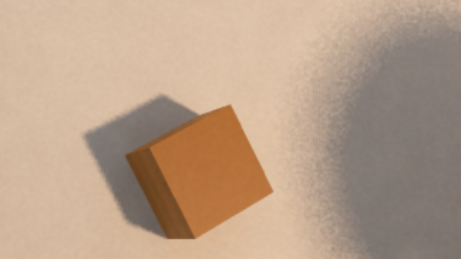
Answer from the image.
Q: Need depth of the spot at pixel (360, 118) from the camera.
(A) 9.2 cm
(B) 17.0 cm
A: (B)
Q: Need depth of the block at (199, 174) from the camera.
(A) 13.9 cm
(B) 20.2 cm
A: (A)
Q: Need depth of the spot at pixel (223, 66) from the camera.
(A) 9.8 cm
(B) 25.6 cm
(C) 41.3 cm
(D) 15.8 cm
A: (D)
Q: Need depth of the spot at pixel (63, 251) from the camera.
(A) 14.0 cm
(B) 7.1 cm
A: (A)
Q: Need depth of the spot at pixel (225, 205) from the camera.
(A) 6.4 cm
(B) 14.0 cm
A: (B)
